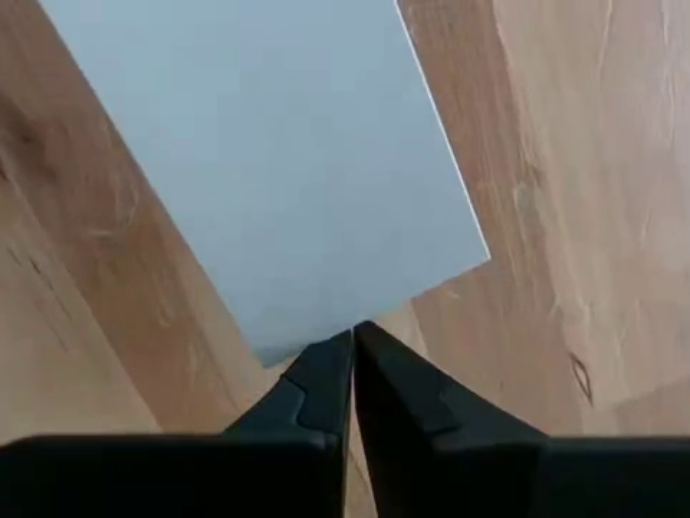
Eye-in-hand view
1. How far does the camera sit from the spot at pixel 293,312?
Approx. 9.2 cm.
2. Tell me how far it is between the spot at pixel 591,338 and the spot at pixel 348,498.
Approx. 10.0 cm.
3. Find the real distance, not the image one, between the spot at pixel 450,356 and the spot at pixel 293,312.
Approx. 7.9 cm.
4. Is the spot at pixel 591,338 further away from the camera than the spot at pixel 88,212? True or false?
True.
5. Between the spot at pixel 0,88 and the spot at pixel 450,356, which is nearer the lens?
The spot at pixel 0,88.
